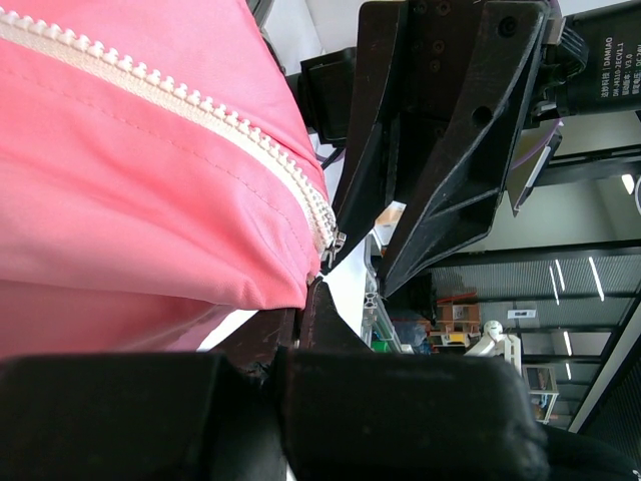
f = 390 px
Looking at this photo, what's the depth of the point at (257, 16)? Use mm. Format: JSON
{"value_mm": 467}
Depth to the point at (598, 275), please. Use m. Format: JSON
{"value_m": 4.136}
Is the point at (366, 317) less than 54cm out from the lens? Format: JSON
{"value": false}
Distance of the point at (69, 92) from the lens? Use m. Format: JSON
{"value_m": 0.094}
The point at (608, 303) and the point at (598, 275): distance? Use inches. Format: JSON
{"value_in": 14.3}
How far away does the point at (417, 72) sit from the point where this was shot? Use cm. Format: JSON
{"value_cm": 18.3}
